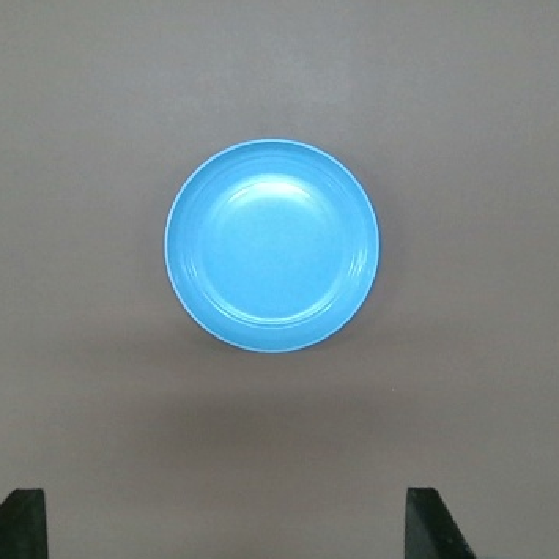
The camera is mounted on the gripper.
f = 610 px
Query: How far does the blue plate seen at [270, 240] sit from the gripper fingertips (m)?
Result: 0.426
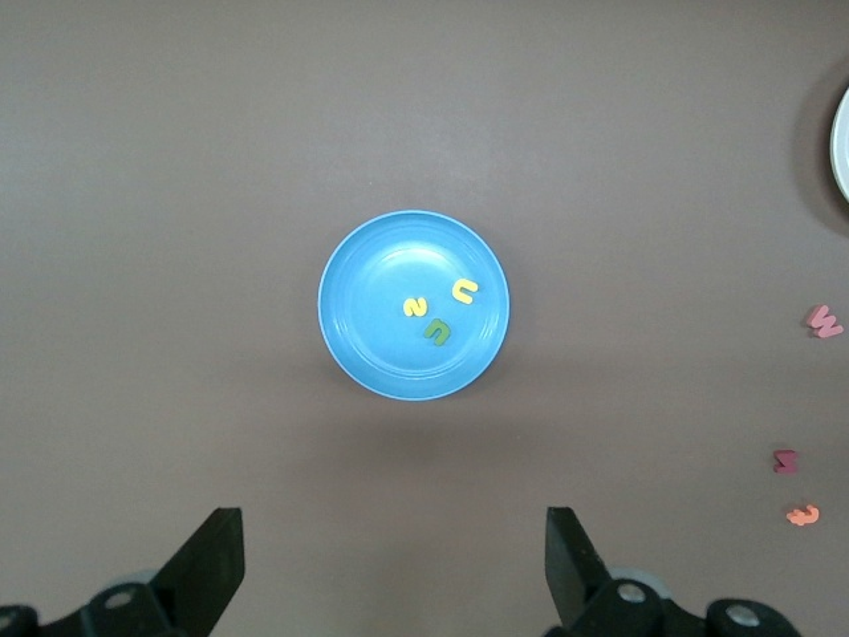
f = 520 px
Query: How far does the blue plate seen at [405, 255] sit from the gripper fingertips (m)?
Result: 0.400
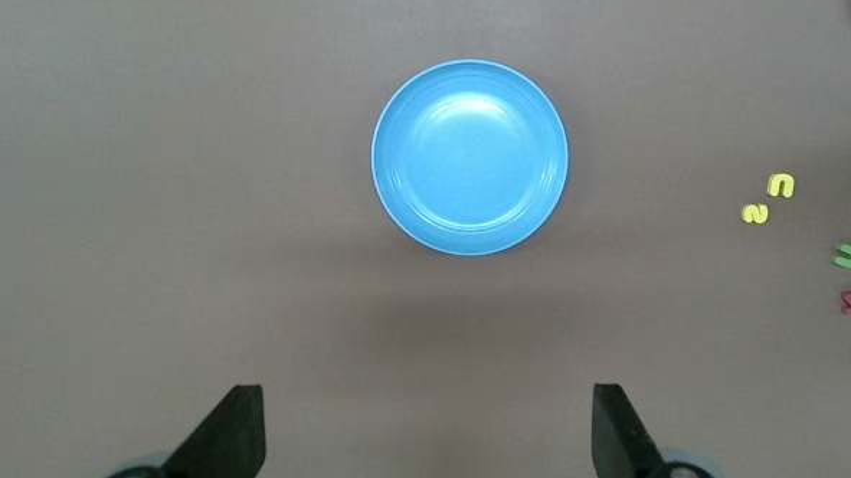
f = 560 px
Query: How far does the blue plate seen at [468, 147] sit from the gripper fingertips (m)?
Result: 0.426
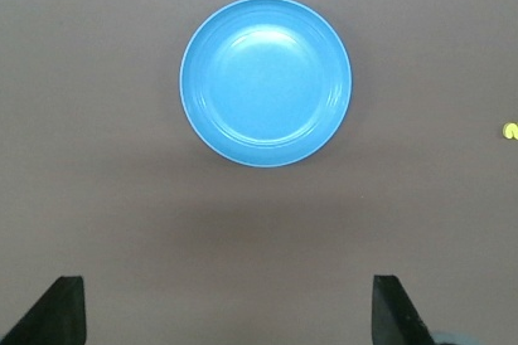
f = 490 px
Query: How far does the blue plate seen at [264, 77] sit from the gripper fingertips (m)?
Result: 0.426
